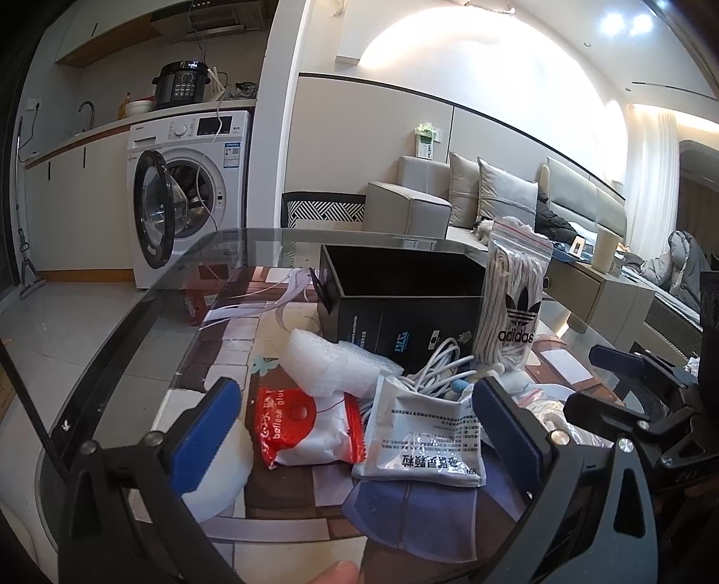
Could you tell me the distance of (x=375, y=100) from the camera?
1398mm

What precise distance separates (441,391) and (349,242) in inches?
20.52

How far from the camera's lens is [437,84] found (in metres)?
1.396

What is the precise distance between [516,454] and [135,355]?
0.962ft

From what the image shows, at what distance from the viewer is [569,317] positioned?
384mm

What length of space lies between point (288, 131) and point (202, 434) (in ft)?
5.392

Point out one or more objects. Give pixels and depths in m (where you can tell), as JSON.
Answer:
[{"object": "red packet", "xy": [310, 427], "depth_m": 0.141}, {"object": "white cable", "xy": [441, 369]}, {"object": "black box", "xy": [405, 297]}, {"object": "foam roll", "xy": [333, 364], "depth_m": 0.141}, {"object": "grey pouch", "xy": [423, 440], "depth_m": 0.144}, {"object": "washer", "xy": [184, 193]}]

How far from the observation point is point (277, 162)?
1045 mm

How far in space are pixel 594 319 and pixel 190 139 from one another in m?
1.607

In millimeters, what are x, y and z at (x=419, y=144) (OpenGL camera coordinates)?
(391, 973, -1517)

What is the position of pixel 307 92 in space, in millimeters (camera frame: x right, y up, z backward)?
(-304, 1244, -1309)

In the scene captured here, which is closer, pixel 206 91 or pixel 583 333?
pixel 583 333

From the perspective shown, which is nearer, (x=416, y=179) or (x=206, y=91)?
(x=206, y=91)

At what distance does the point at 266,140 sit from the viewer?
0.978 meters

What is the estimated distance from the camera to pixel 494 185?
4.366ft

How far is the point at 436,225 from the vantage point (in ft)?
3.394

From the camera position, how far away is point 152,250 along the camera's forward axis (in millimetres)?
886

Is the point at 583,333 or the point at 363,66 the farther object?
the point at 363,66
